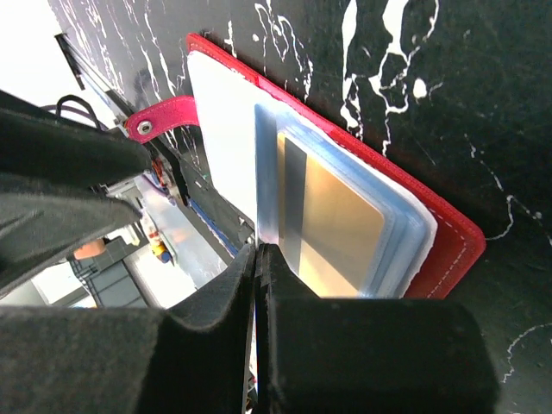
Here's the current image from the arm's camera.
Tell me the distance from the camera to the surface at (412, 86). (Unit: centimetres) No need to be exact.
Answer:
9 cm.
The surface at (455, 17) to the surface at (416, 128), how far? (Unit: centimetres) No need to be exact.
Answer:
3 cm.
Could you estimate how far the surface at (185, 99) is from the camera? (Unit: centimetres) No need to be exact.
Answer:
20 cm.
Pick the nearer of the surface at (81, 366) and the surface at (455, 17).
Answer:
The surface at (81, 366).
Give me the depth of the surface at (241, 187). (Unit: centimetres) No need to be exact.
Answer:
20 cm.
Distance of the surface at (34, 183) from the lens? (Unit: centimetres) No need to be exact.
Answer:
13 cm.
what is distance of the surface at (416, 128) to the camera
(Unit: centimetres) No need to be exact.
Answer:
9 cm.
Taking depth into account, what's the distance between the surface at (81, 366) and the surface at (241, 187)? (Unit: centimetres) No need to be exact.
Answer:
17 cm.
